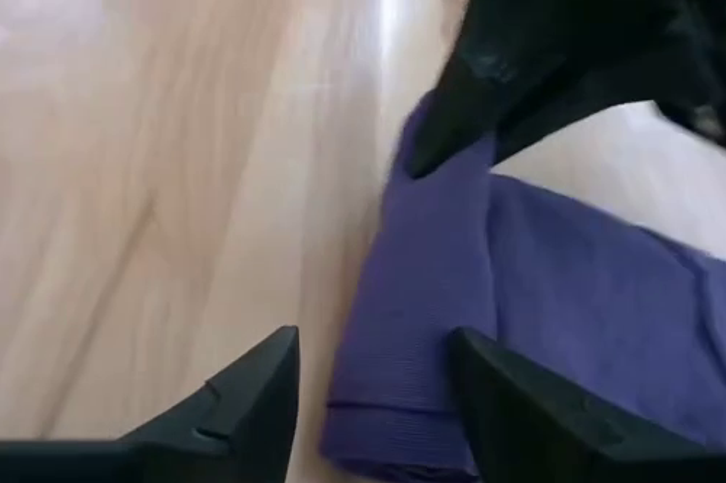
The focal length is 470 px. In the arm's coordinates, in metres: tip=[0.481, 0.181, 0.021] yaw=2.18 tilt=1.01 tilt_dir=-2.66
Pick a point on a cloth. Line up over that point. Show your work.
Cloth: at (661, 325)
Where the gripper would land: (378, 347)
Offset right in the image ≈ 0.112 m
Offset up in the image ≈ 0.031 m
Image right, in the arm's axes = (cos(yaw), sin(yaw)) = (cos(2.18), sin(2.18)) = (-0.572, 0.820)
Image up, in the arm's axes = (-sin(yaw), cos(yaw)) = (-0.820, -0.572)
Move = offset right × image right + offset up × image up = 0.112 × (-0.572, 0.820) + 0.031 × (-0.820, -0.572) = (-0.089, 0.074) m
Goal = tip + move = (0.481, 0.181) + (-0.089, 0.074) = (0.392, 0.255) m
Length of the move = √((-0.089)² + 0.074²) = 0.116 m
Already lined up (within 0.02 m)? 0.116 ≥ 0.02, so no
